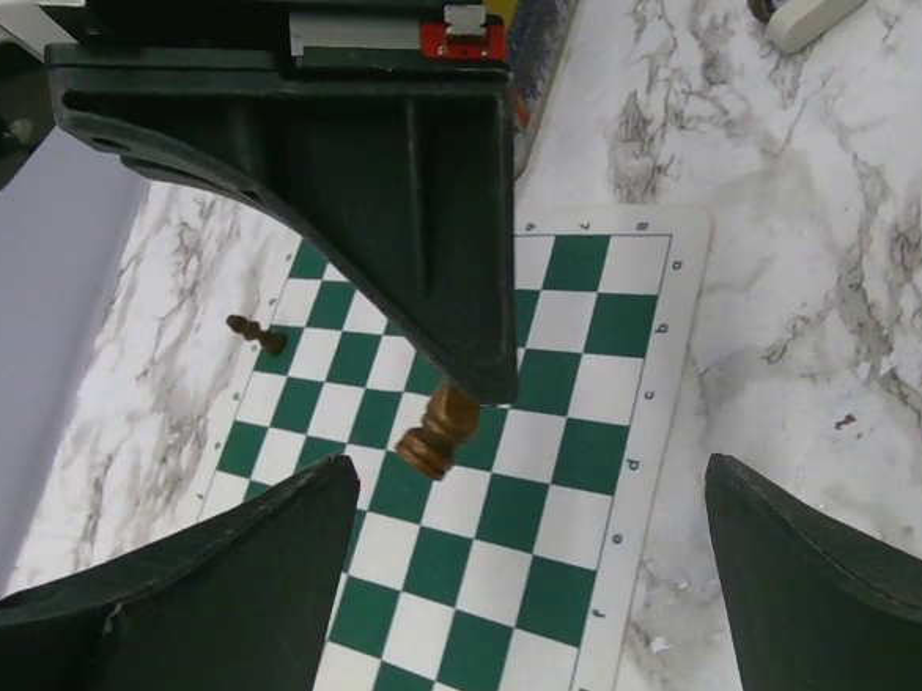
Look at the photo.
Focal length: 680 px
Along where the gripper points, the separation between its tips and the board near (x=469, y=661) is 0.034m.
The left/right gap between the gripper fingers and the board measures 0.039m left.
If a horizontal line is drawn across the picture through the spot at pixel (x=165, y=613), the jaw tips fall above it.
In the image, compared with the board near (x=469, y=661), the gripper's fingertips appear higher.
